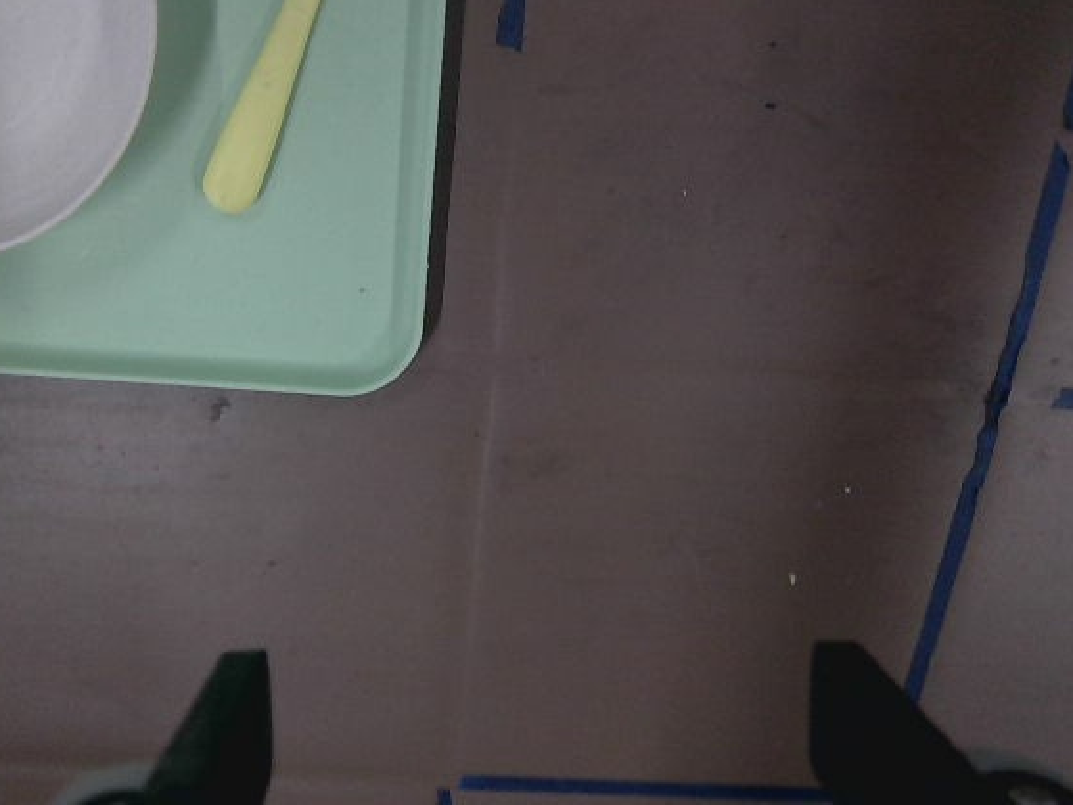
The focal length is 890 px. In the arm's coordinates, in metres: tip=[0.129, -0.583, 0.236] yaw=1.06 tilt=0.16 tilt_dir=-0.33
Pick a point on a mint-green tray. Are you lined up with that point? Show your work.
Mint-green tray: pixel (297, 296)
Where the gripper would land: (483, 342)
Gap right in the picture: about -0.079 m
Gap up in the picture: about 0.024 m
Picture right, in the arm's axes = (cos(yaw), sin(yaw)) = (cos(1.06), sin(1.06)) = (0.489, 0.872)
Picture up, in the arm's axes = (-sin(yaw), cos(yaw)) = (-0.872, 0.489)
Move = gap right * picture right + gap up * picture up = -0.079 * (0.489, 0.872) + 0.024 * (-0.872, 0.489) = (-0.060, -0.057) m
New position = tip + move = (0.129, -0.583) + (-0.060, -0.057) = (0.069, -0.640) m
Length of the move = sqrt((-0.060)^2 + (-0.057)^2) = 0.083 m
Lined up (within 0.02 m)? 0.083 >= 0.02, so no
